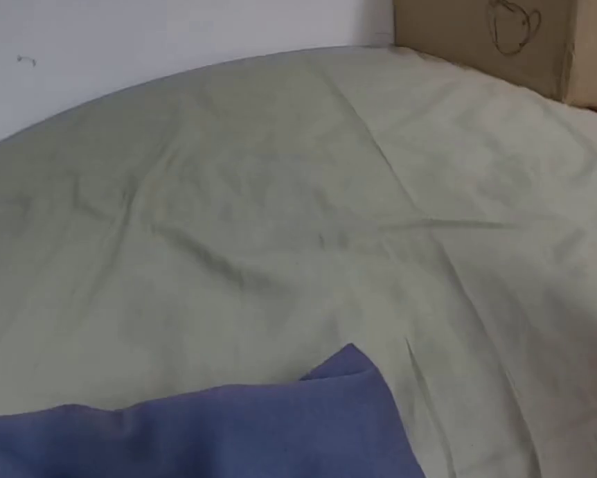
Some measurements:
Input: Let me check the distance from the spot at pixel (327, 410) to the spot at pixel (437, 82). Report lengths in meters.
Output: 0.550 m.
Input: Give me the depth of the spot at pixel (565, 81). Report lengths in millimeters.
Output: 532 mm.
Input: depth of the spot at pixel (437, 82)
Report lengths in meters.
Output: 0.543 m.
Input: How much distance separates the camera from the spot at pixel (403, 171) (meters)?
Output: 0.268 m.
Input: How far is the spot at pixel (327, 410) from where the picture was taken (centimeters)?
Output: 11.9 cm.
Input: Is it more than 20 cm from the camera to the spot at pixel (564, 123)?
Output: Yes.
